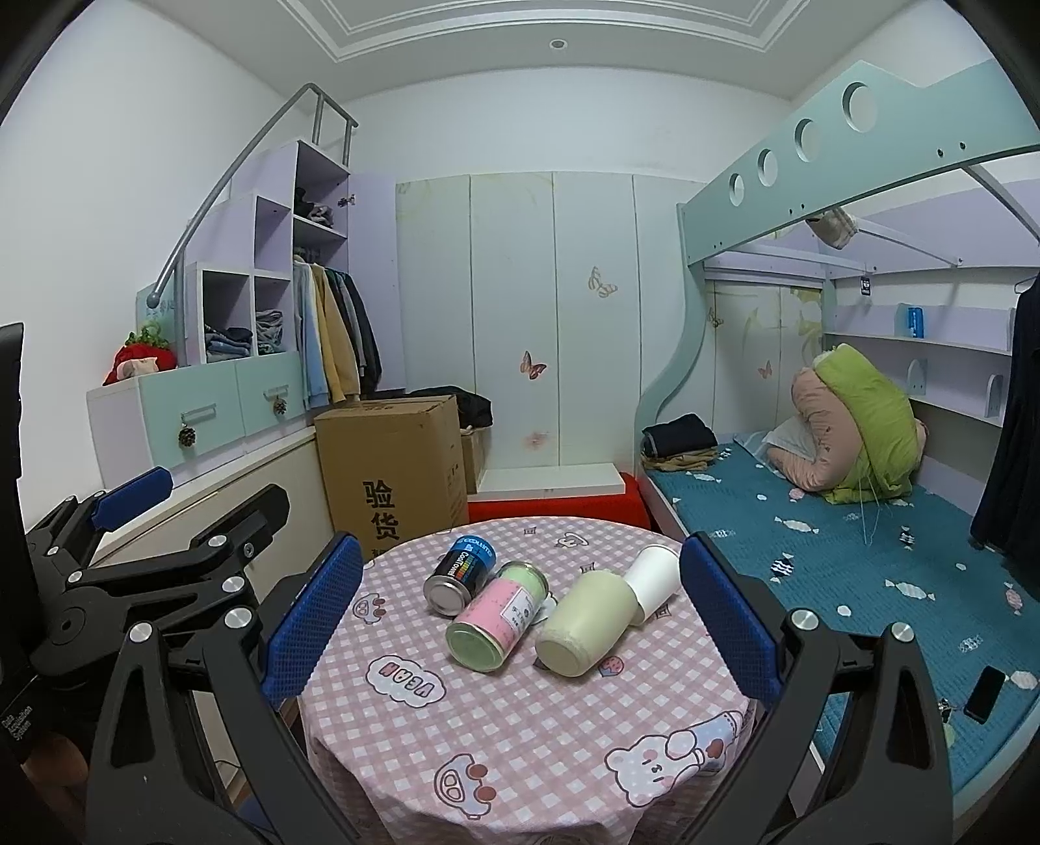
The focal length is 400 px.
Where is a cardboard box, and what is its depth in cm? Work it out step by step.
Position in the image: (474, 438)
Edges: (475, 428), (479, 485)
Size in pixels = sqrt((479 - 475)**2 + (485 - 428)**2) = 57 px
Actual size ~ 25.0 cm
Distance from the camera = focal length * actual size / size in pixels = 400 * 25.0 / 57 = 175.4 cm
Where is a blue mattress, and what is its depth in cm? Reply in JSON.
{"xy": [836, 579], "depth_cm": 74.8}
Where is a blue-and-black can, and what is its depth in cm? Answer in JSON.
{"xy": [463, 570], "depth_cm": 47.2}
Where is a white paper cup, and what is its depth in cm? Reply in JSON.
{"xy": [651, 576], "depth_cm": 42.8}
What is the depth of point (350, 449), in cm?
124.8
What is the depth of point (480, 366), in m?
1.90
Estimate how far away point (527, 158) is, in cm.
169.6
